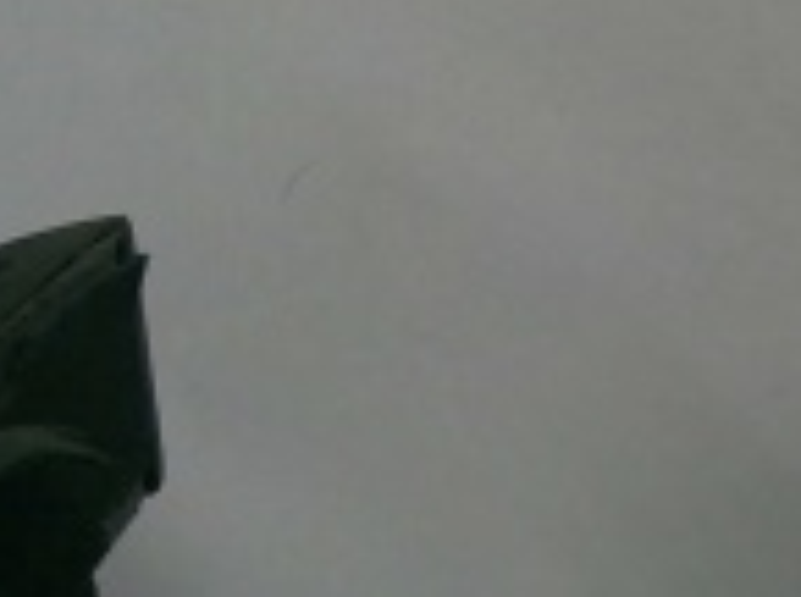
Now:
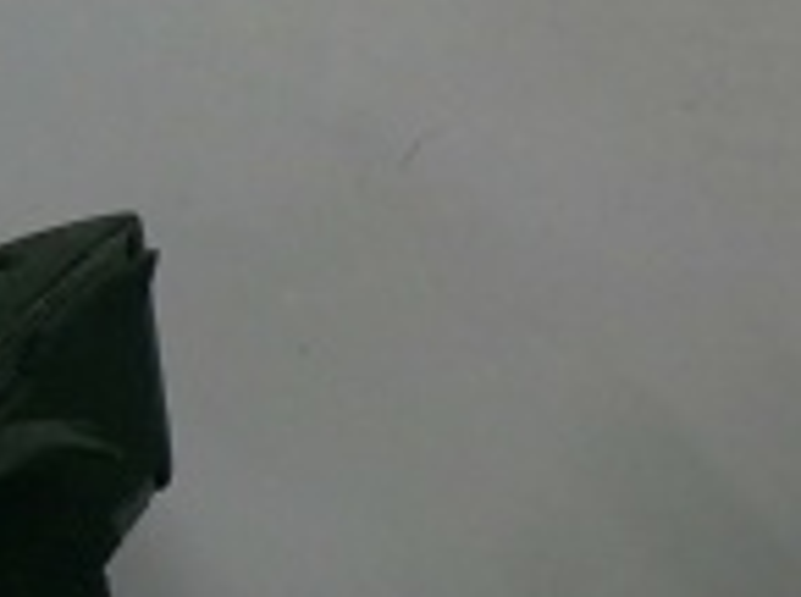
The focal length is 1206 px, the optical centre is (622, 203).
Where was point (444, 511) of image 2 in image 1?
[351, 530]
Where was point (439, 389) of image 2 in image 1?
[337, 412]
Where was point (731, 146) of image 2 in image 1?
[607, 143]
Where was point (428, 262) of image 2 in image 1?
[318, 289]
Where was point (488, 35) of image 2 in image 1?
[361, 62]
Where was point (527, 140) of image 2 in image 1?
[406, 160]
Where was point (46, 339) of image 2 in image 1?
on the gripper
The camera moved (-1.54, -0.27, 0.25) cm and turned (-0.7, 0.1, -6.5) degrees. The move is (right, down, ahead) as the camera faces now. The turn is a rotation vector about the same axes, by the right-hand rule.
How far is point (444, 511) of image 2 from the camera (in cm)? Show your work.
Match in image 1: (351, 530)
Lens distortion: small
Corrected for the turn = (351, 530) rotated by (0.7, -0.1, 6.5) degrees = (315, 482)
Parallax in x = 315 - 444 = -129 px
Pixels from centre = 315 - 622 = -307 px
Depth = (focal length · move right - pixels from centre · move ahead) / parallax = (1206 · (-1.54) - (-307) · 0.25) / (-129) = (-1857.24 - (-76.75)) / (-129) = -1780.49 / (-129) = 13.8 cm
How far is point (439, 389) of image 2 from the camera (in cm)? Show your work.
Match in image 1: (337, 412)
Lens distortion: small
Corrected for the turn = (337, 412) rotated by (0.7, -0.1, 6.5) degrees = (314, 363)
Parallax in x = 314 - 439 = -125 px
Pixels from centre = 314 - 622 = -308 px
Depth = (focal length · move right - pixels from centre · move ahead) / parallax = (1206 · (-1.54) - (-308) · 0.25) / (-125) = (-1857.24 - (-77)) / (-125) = -1780.24 / (-125) = 14.2 cm
